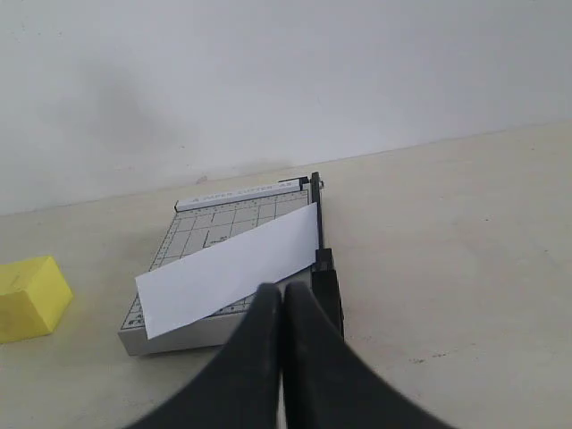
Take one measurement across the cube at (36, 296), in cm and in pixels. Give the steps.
Real span ~ 8.4 cm
Edge pixels: (36, 257), (36, 337)
Apparent span = 337 - 257 = 80 px
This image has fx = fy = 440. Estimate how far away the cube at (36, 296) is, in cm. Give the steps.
Depth = focal length * real span / apparent span = 440 * 8.4 / 80 = 46.2 cm
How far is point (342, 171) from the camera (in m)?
0.65
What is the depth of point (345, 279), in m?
0.44
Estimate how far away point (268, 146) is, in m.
0.69
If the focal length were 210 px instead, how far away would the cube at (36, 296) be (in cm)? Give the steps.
Depth = focal length * real span / apparent span = 210 * 8.4 / 80 = 22.1 cm
